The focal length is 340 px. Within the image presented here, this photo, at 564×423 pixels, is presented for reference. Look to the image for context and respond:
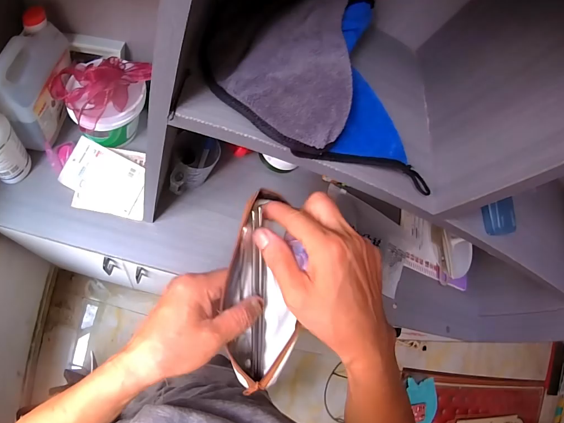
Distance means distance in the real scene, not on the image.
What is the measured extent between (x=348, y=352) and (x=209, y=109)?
0.217 meters

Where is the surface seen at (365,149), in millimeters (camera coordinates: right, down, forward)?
(77, -57, 303)

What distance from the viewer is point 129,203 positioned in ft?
1.692

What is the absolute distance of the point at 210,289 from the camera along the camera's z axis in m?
0.255

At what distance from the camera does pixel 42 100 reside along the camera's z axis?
394 mm

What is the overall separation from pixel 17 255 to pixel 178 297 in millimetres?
778

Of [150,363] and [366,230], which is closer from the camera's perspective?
[150,363]

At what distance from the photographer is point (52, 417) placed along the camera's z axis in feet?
0.665

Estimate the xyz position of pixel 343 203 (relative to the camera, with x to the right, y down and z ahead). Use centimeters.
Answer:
(12.6, -1.7, 68.6)

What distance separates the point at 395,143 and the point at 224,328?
0.229 metres

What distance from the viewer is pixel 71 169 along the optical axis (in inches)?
18.90

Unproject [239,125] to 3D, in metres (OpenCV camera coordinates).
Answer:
(-0.032, -0.070, 0.268)

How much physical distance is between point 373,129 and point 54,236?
0.499m

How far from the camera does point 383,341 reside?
0.246 meters

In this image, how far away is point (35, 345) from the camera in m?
0.901

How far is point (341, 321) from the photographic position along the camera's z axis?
23.4cm

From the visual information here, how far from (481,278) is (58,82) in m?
0.984

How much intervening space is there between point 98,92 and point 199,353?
1.153 ft

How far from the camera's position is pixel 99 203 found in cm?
50.1
